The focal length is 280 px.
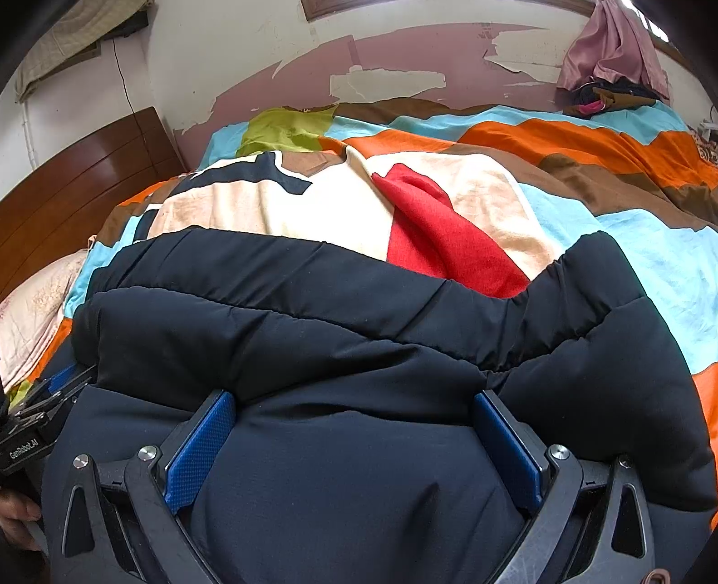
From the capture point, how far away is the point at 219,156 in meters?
0.686

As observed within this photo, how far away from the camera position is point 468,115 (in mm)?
534

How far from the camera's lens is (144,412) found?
0.307 ft

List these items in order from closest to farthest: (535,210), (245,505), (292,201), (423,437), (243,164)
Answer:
1. (245,505)
2. (423,437)
3. (535,210)
4. (292,201)
5. (243,164)

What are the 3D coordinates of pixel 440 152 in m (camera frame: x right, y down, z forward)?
(0.118, -0.205, 0.357)

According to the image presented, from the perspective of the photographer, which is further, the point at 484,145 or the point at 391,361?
the point at 484,145

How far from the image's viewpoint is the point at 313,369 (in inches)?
3.97

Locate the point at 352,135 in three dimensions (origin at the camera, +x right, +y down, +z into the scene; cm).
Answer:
(-1.1, -32.7, 51.4)

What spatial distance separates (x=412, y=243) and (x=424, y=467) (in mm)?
165

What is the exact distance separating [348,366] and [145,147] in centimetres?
143.0

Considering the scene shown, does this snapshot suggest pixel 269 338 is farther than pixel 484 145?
No

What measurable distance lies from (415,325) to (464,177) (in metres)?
0.215

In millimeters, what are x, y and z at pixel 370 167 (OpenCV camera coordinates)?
(15, -154, 318)

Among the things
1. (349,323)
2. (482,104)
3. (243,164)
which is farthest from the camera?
(482,104)

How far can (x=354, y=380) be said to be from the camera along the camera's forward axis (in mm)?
100

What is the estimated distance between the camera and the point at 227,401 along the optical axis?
0.323ft

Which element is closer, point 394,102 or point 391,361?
point 391,361

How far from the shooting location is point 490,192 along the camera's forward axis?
231mm

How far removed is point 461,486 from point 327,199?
10.79 inches

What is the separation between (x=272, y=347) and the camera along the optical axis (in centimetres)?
10.1

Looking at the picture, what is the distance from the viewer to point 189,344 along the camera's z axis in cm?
10.1

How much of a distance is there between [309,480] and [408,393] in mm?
48

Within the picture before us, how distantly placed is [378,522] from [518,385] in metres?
0.075
